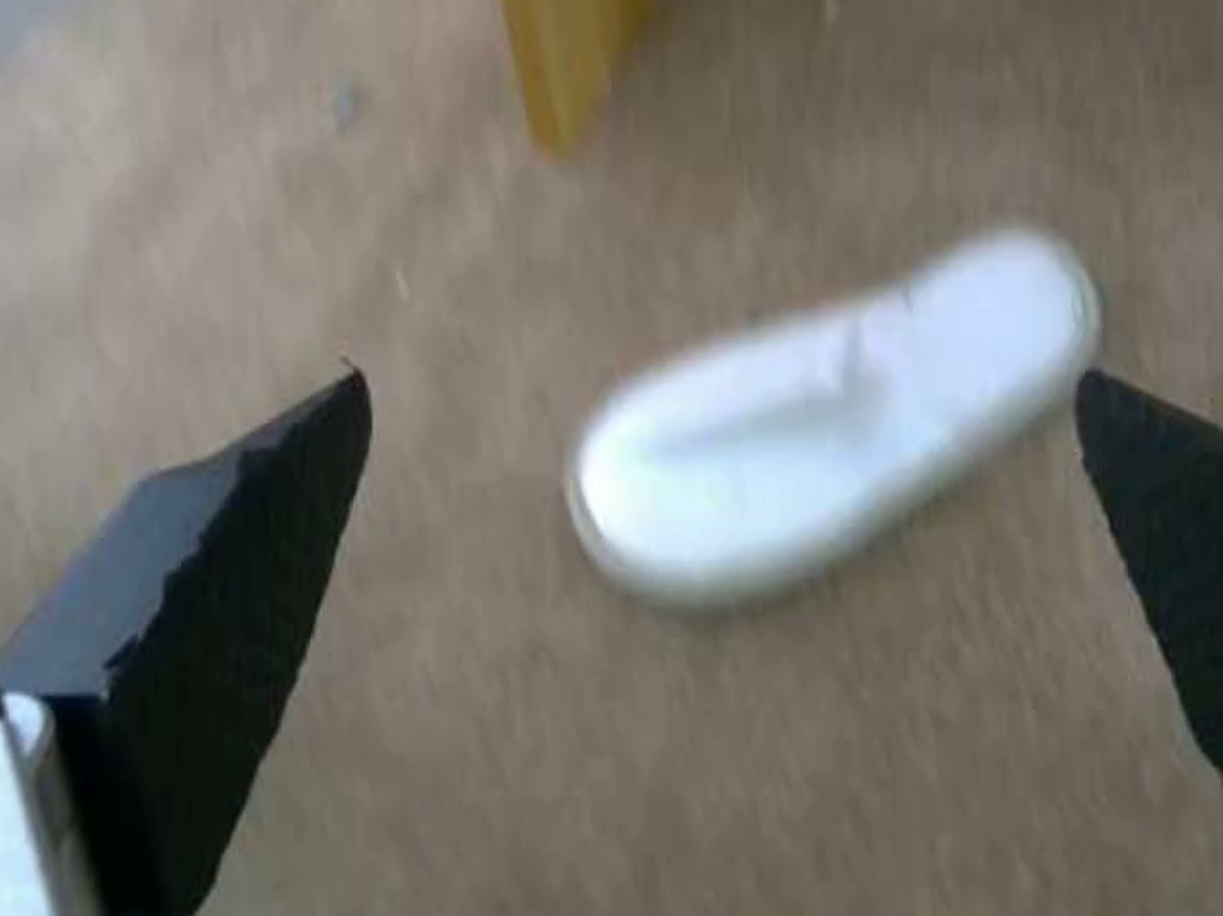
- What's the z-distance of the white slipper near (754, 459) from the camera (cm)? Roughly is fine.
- It's 38 cm away.
